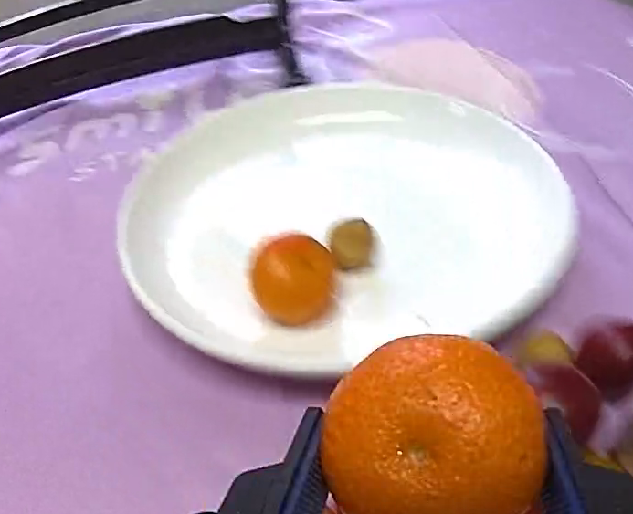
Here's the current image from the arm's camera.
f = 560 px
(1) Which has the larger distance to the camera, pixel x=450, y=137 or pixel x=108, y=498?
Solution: Pixel x=450, y=137.
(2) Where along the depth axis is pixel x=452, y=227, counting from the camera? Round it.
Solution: 0.32 metres.
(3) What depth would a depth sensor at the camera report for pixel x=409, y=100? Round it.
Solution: 0.39 metres.
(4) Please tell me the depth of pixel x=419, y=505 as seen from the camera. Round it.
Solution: 0.09 metres.
